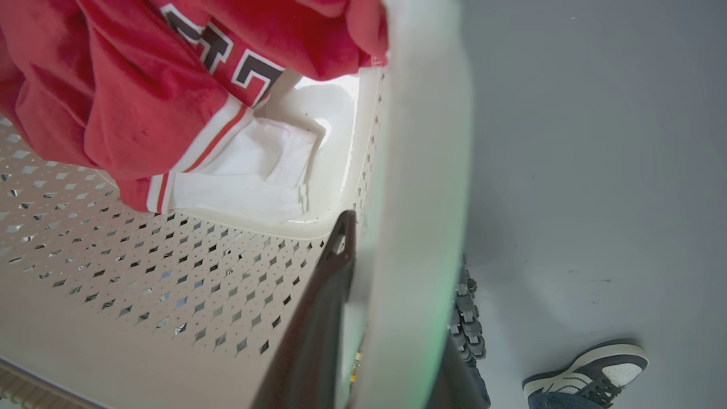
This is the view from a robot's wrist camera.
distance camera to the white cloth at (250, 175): 26 centimeters
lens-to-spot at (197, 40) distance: 18 centimeters
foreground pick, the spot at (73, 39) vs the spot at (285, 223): the spot at (73, 39)
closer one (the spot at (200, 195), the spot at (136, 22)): the spot at (136, 22)
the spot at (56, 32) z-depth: 17 centimeters
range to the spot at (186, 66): 19 centimeters
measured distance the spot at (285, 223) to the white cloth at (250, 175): 6 centimeters
